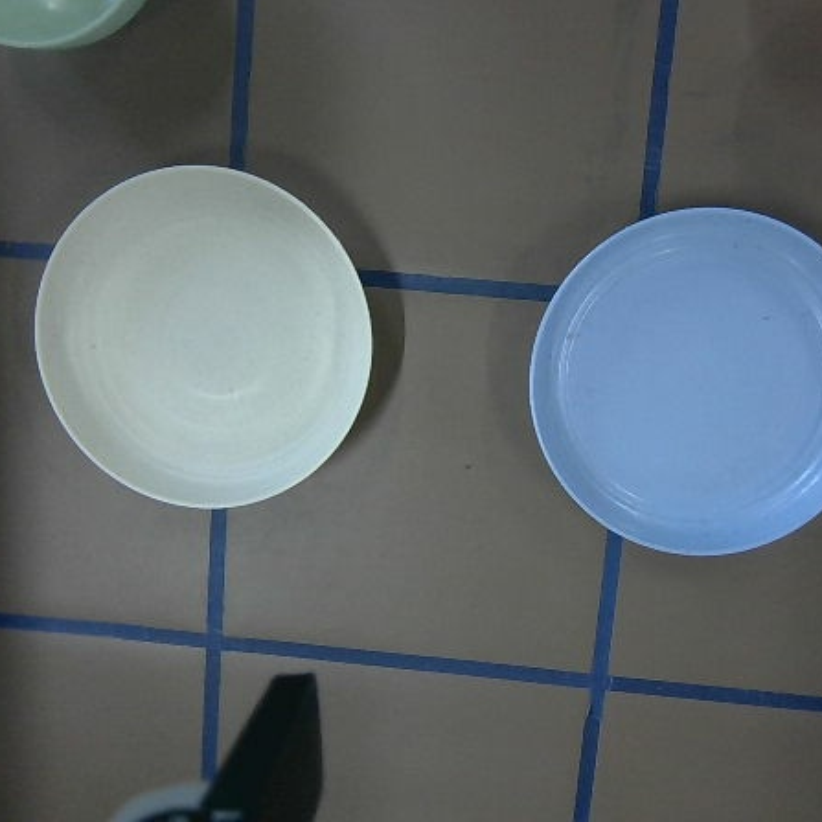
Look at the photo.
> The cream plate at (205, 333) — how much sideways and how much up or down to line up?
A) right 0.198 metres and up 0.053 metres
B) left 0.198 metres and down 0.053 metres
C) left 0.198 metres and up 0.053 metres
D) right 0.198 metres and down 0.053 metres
C
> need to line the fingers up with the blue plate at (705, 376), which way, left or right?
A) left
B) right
B
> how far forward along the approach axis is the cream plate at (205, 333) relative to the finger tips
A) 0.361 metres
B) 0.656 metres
A
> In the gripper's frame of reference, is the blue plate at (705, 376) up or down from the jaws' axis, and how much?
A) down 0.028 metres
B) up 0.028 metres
B
